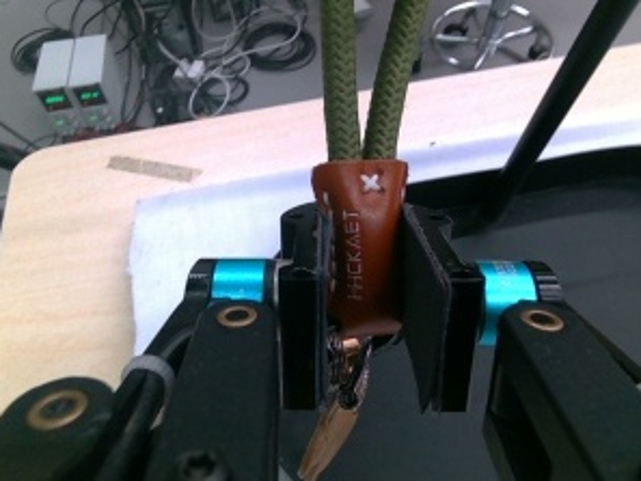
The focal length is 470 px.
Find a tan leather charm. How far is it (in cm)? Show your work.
Pixel: (359, 186)
Edges: (360, 160), (360, 335)
Size in pixels = 335 - 160 = 175 px
True size: about 3.5 cm
Depth = focal length * true size / size in pixels = 470 * 3.5 / 175 = 9.4 cm
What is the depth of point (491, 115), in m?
0.350
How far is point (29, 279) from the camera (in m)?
0.278
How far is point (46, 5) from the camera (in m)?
1.761
